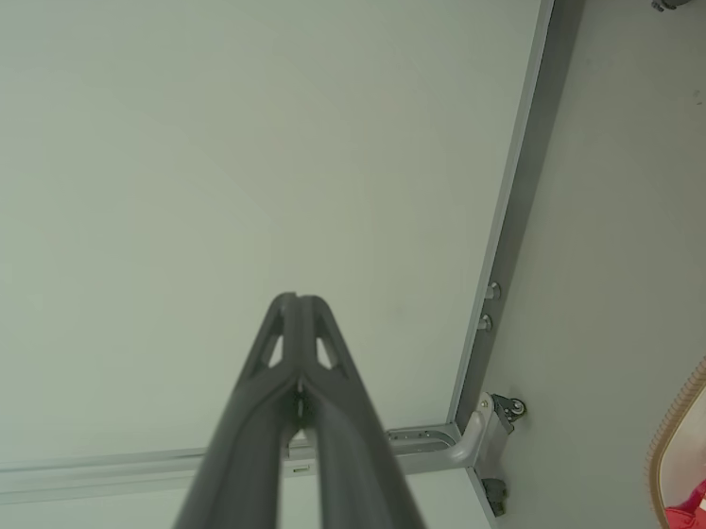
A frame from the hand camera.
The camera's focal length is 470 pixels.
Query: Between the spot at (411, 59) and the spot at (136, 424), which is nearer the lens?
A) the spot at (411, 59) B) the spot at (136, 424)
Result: A
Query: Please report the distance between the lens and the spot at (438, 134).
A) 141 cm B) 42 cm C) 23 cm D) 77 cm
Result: D
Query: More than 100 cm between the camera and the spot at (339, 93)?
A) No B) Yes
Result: A
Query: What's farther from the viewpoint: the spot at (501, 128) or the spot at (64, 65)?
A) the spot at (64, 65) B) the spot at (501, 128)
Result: B
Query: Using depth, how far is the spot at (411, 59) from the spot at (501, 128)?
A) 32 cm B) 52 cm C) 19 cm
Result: C
